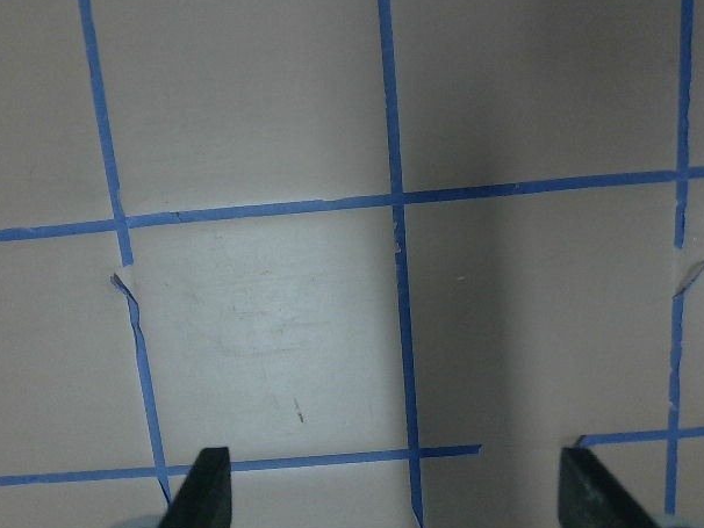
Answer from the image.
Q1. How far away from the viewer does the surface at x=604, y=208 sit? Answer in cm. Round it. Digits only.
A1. 46

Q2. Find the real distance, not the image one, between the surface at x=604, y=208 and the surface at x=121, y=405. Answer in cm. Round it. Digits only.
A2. 47

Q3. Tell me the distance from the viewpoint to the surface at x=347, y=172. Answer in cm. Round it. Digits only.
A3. 46

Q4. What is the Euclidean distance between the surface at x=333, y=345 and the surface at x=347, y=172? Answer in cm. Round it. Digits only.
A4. 16

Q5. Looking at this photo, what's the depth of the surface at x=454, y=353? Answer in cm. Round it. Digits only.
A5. 49

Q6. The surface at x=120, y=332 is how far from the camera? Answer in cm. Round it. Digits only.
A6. 49

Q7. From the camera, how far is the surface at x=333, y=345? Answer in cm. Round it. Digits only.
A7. 49

